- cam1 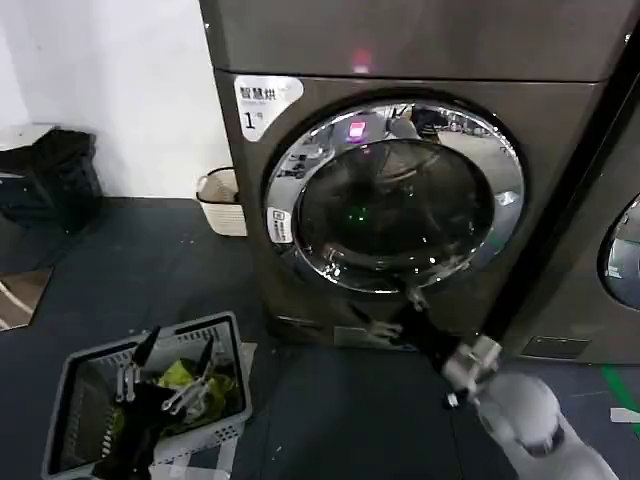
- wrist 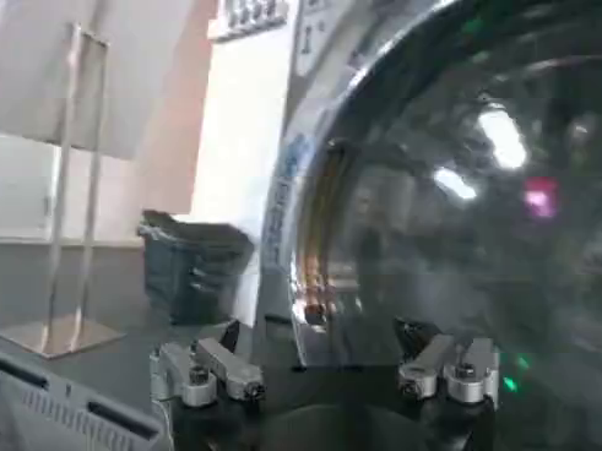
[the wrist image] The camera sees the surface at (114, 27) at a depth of 49 inches.
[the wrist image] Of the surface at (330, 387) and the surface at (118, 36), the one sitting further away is the surface at (118, 36).
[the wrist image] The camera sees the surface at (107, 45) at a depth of 49 inches.
